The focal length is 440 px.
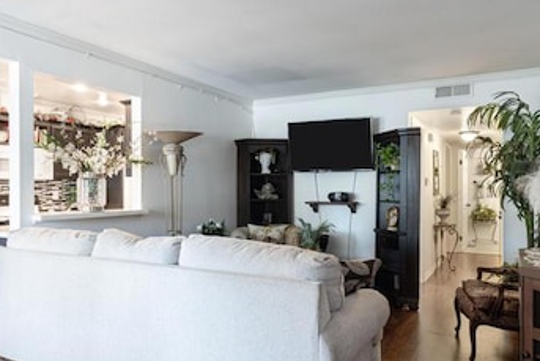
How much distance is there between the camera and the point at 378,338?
267 centimetres

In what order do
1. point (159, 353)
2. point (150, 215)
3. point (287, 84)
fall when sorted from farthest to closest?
point (287, 84) → point (150, 215) → point (159, 353)

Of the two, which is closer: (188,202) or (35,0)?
(35,0)

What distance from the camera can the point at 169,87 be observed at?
5.10m

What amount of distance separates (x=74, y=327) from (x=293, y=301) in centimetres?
142

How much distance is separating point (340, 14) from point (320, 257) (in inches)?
90.0

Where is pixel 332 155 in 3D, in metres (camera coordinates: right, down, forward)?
(0.81, -0.32, 5.83)

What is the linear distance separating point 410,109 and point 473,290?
296 centimetres

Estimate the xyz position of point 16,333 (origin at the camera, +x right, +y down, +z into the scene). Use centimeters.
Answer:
(-164, 99, 277)

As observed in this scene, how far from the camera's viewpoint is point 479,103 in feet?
17.5

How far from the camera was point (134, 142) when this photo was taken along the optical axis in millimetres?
4607

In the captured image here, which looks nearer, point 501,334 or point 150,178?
point 501,334

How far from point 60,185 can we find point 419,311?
487cm

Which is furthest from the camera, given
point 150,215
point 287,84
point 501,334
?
point 287,84

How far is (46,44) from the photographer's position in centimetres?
378

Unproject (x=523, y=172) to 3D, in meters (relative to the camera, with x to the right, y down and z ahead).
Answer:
(2.50, -0.07, 4.47)

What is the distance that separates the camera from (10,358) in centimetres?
280

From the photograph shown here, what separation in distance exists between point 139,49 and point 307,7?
1840 mm

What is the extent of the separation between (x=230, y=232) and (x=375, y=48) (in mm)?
2909

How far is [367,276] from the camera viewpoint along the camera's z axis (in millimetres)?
3164

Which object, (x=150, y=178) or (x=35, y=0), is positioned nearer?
(x=35, y=0)

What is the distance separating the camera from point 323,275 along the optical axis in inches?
76.4

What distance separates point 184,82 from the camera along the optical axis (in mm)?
5290
